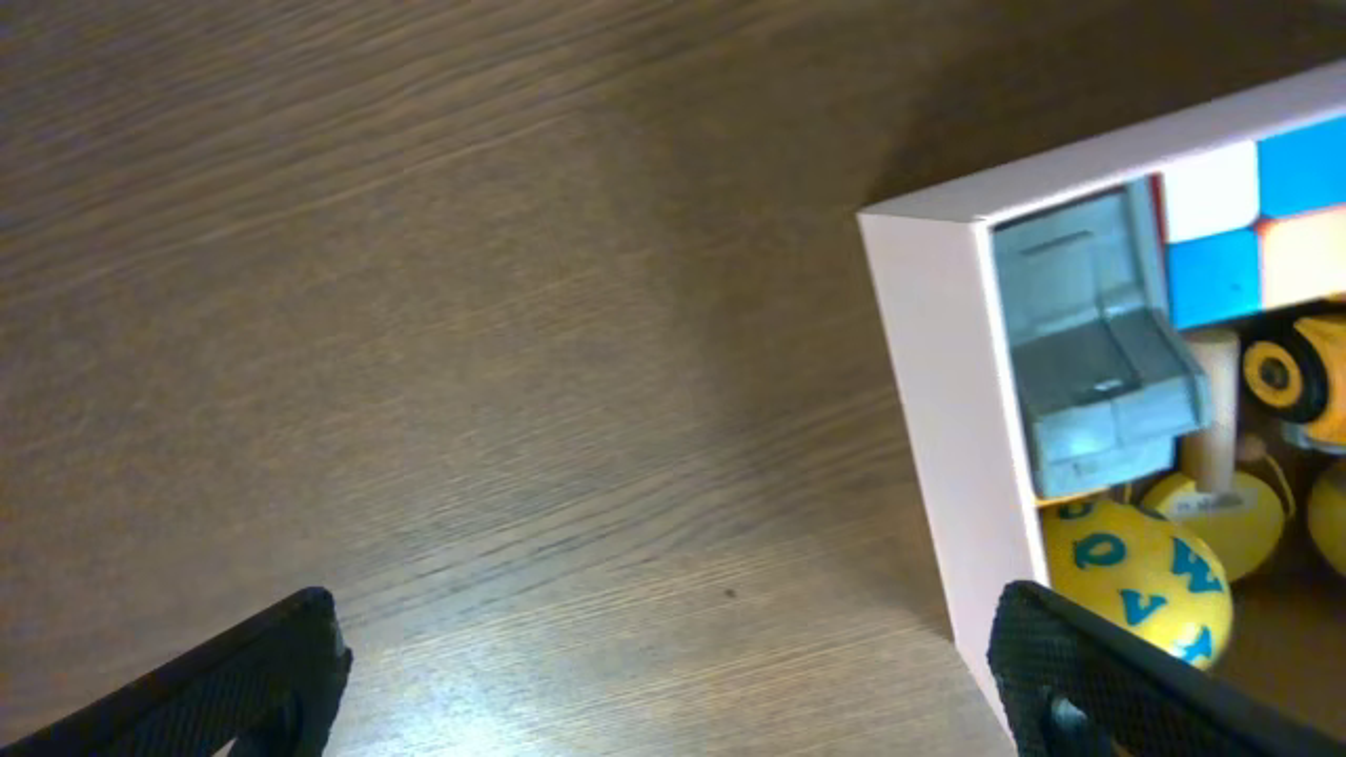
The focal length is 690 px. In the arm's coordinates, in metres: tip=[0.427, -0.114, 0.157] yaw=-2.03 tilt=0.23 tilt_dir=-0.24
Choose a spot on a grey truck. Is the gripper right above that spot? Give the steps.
Grey truck: at (1084, 360)
Where the gripper would land: (696, 369)
Error right in the image ≈ 0.102 m
Error up in the image ≈ 0.020 m
Image right, in the arm's axes = (cos(yaw), sin(yaw)) = (cos(-2.03), sin(-2.03)) = (-0.443, -0.896)
Image up, in the arm's axes = (-sin(yaw), cos(yaw)) = (0.896, -0.443)
Move = error right × image right + error up × image up = 0.102 × (-0.443, -0.896) + 0.020 × (0.896, -0.443) = (-0.027, -0.100) m
New position = tip + move = (0.427, -0.114) + (-0.027, -0.100) = (0.400, -0.214) m
Length of the move = √((-0.027)² + (-0.100)²) = 0.104 m
Lined up (within 0.02 m)? 0.104 ≥ 0.02, so no
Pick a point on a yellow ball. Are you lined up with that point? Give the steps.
Yellow ball: at (1149, 579)
Where the gripper would land: (696, 369)
Error right in the image ≈ 0.140 m
Error up in the image ≈ -0.050 m
Image right, in the arm's axes = (cos(yaw), sin(yaw)) = (cos(-2.03), sin(-2.03)) = (-0.443, -0.896)
Image up, in the arm's axes = (-sin(yaw), cos(yaw)) = (0.896, -0.443)
Move = error right × image right + error up × image up = 0.140 × (-0.443, -0.896) + (-0.050) × (0.896, -0.443) = (-0.107, -0.103) m
New position = tip + move = (0.427, -0.114) + (-0.107, -0.103) = (0.320, -0.217) m
Length of the move = √((-0.107)² + (-0.103)²) = 0.149 m
Lined up (within 0.02 m)? 0.149 ≥ 0.02, so no
